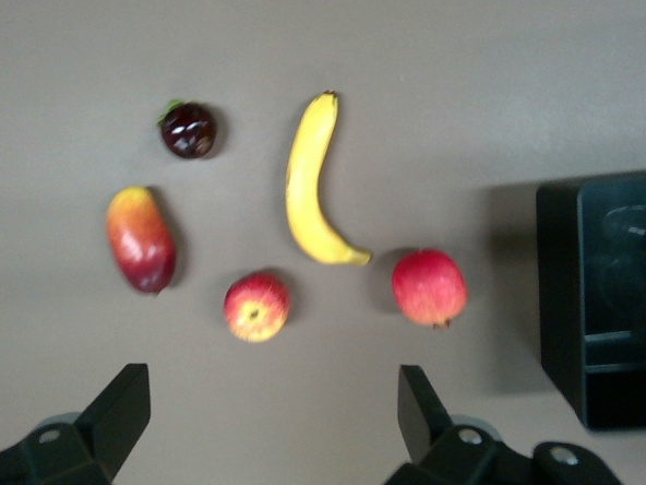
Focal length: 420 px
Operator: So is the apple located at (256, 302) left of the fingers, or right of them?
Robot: left
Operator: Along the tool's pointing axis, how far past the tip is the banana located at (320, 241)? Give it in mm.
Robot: 298
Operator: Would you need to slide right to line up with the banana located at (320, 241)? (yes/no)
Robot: yes
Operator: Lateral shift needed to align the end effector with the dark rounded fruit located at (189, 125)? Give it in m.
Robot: left: 0.104
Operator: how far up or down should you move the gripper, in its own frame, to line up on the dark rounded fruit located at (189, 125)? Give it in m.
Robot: up: 0.143
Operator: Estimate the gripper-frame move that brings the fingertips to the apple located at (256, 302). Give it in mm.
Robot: left: 36, then down: 40, then forward: 278
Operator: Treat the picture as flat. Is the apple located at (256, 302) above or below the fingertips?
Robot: above
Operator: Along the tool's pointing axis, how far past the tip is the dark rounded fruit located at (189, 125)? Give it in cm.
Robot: 28.3
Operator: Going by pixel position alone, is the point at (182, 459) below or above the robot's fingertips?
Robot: below
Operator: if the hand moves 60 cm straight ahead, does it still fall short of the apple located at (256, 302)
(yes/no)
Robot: no
